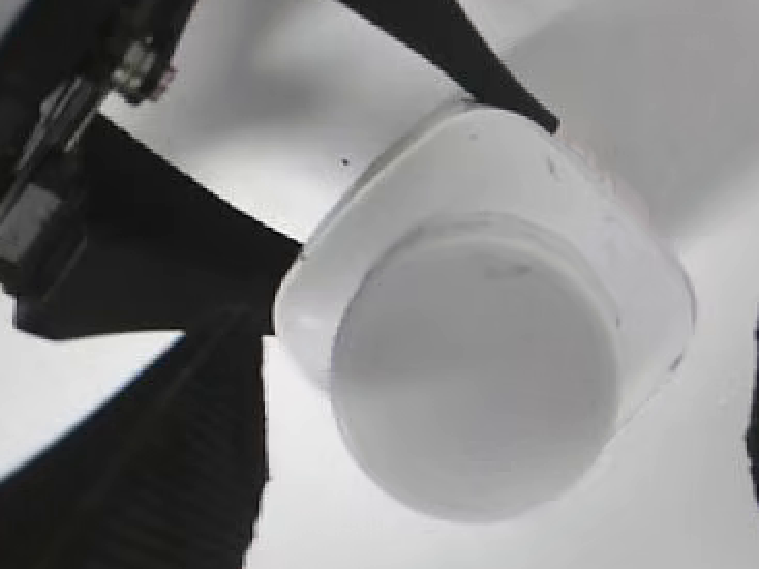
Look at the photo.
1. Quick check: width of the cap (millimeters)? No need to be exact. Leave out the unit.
38
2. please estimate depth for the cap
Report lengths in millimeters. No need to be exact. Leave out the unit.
136
